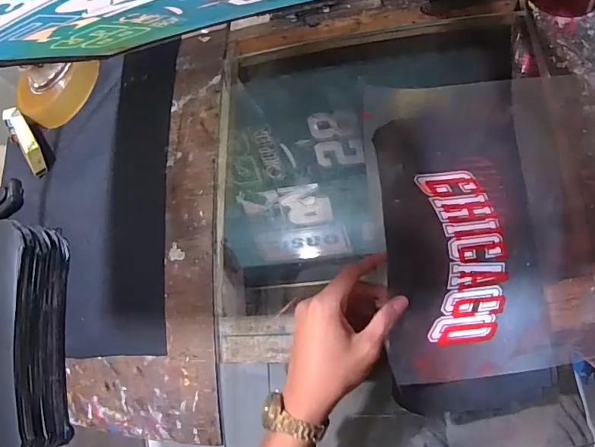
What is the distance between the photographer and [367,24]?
0.569 meters

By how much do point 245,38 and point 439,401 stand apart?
0.510 meters

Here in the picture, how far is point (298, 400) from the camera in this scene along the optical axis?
0.375m

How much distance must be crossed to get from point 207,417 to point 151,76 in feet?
1.471

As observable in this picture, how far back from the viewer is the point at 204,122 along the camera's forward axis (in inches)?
22.30

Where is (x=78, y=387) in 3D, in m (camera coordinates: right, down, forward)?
(-0.295, 0.217, 0.543)

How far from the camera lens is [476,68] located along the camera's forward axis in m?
0.568

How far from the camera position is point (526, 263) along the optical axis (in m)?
0.414

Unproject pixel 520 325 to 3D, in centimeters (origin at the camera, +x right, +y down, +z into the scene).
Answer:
(20.6, 10.1, 39.9)

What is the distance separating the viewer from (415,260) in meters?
0.435

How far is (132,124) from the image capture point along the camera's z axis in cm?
60.6

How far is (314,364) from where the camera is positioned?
377 millimetres

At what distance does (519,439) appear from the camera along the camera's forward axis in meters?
0.412

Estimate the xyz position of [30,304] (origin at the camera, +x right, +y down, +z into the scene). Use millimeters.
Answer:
(-341, 107, 517)
